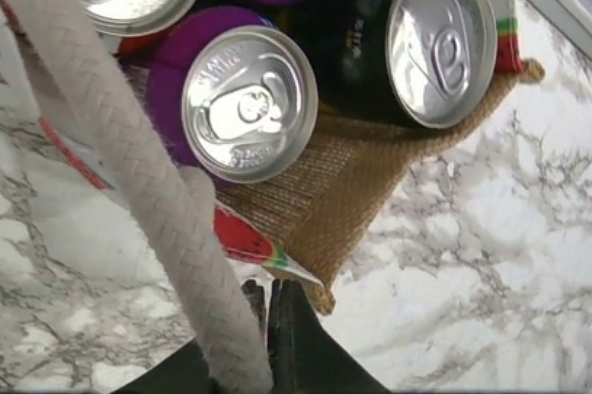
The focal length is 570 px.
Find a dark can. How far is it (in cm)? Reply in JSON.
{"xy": [400, 45], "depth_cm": 18.6}
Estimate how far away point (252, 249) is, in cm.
17.8
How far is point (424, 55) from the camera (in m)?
0.19
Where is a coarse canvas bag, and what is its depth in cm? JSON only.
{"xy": [316, 210], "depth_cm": 20.1}
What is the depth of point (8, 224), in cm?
26.8
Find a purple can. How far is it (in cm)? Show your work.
Location: (226, 89)
Endpoints: (187, 17), (277, 173)
Apparent size = sqrt((277 - 187)^2 + (173 - 17)^2) = 180 px
True size: about 5.6 cm
Depth = focal length * true size / apparent size = 570 * 5.6 / 180 = 17.7 cm
